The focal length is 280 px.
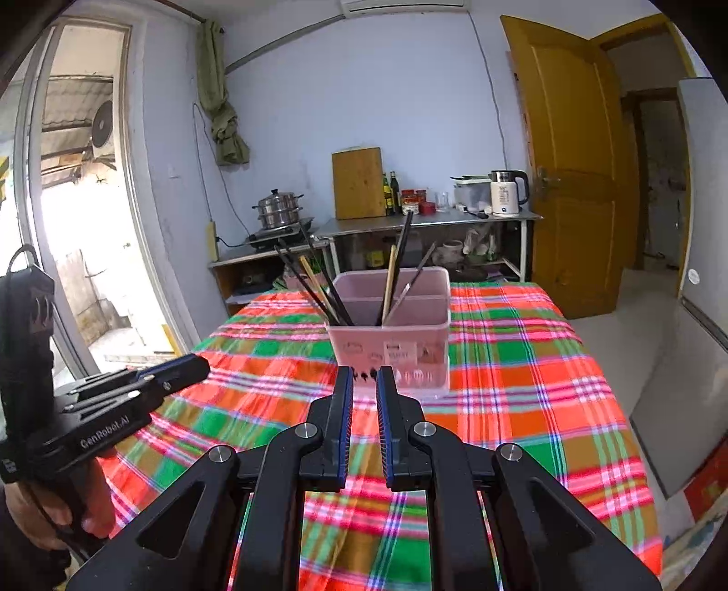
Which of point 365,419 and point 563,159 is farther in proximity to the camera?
point 563,159

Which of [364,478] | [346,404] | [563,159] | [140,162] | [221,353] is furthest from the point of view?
[563,159]

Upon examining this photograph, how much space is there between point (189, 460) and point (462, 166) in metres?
1.869

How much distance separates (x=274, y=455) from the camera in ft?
0.215

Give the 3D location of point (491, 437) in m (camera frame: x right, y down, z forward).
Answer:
(0.144, 0.147, 0.262)

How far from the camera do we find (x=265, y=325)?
583 millimetres

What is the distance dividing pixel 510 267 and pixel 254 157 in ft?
5.918

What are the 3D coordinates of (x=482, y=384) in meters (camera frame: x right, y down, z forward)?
(0.161, 0.106, 0.339)

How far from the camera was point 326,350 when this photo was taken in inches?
18.26

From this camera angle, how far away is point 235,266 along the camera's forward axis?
1.630 meters

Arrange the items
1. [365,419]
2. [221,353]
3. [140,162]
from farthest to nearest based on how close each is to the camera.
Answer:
[140,162] > [221,353] > [365,419]

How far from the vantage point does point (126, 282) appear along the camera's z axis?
65.42 inches

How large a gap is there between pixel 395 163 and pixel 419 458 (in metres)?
1.785

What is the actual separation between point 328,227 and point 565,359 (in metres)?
1.392

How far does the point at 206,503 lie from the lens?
0.046 meters

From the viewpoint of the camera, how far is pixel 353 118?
148.6cm

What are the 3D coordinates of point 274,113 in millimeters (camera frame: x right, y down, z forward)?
(-585, -1278, 1483)

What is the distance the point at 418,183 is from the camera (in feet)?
5.316

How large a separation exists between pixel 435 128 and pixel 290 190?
103.2 centimetres

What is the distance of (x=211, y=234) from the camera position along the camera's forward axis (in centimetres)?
141.9

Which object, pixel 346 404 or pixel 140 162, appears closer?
pixel 346 404

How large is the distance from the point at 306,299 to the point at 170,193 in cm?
110.8
